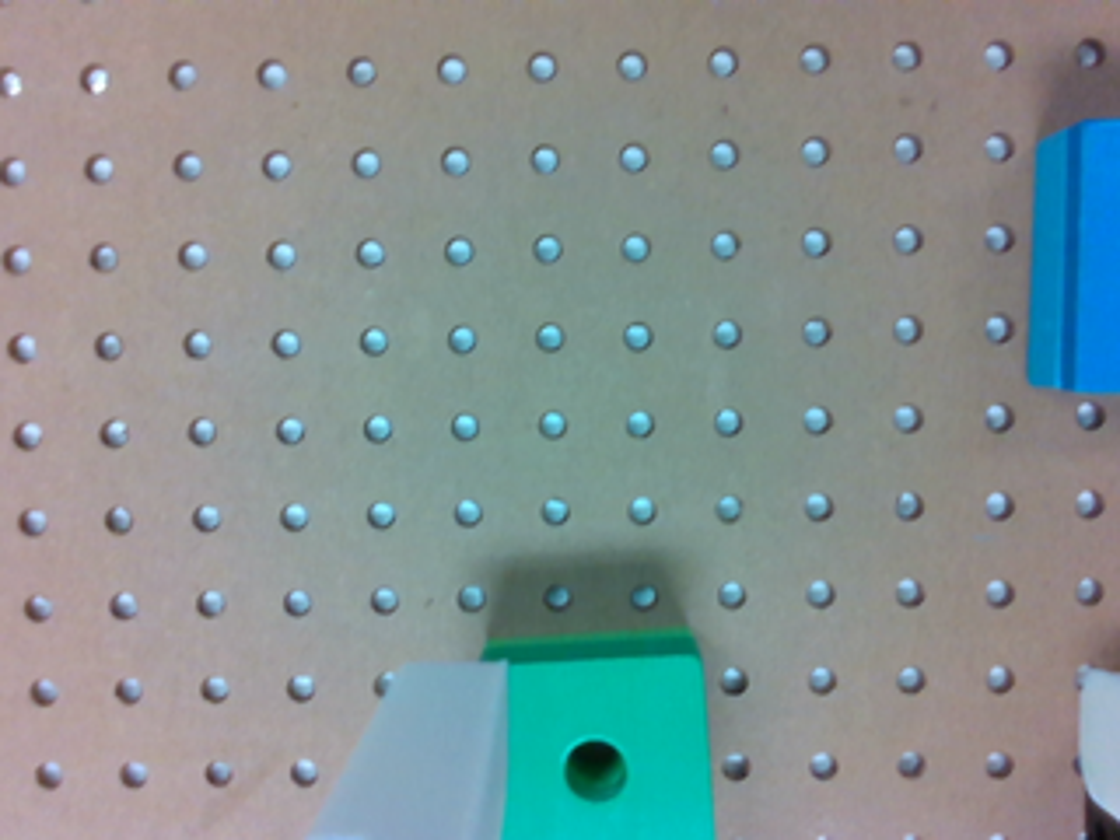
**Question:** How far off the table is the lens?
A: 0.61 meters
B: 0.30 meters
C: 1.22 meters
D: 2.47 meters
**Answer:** B

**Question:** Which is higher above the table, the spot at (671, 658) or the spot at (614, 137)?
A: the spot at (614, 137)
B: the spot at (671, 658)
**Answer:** B

